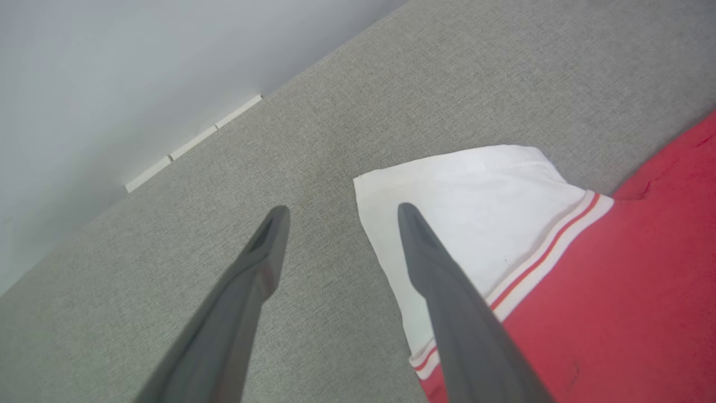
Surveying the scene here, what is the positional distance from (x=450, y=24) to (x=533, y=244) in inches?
7.69

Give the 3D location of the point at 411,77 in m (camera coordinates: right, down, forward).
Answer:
(0.045, -0.096, 0.228)

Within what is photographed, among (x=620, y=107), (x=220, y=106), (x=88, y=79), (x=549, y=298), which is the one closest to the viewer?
(x=549, y=298)

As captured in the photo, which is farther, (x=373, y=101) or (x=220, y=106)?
(x=220, y=106)

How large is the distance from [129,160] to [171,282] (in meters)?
0.271

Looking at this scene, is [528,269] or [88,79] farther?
[88,79]

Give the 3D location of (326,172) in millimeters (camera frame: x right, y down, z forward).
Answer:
(-25, -15, 216)

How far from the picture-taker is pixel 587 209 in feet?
0.624

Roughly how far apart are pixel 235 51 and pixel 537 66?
32.5 cm

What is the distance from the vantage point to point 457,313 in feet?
0.217

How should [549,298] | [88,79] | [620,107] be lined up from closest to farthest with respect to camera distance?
1. [549,298]
2. [620,107]
3. [88,79]

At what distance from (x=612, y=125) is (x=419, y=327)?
21.1 cm

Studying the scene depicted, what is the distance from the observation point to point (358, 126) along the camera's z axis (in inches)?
8.75

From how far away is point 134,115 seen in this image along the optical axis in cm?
32.8

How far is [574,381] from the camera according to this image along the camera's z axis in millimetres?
168

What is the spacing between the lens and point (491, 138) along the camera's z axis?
0.207 metres

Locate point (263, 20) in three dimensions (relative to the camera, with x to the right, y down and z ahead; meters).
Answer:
(-0.112, -0.202, 0.316)

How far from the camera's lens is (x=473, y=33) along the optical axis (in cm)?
23.3

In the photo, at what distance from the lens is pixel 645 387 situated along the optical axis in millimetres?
161

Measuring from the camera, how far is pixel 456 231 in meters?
0.193

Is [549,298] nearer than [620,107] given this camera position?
Yes

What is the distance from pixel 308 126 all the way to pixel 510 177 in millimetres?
162

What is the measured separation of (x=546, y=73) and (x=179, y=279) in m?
0.336
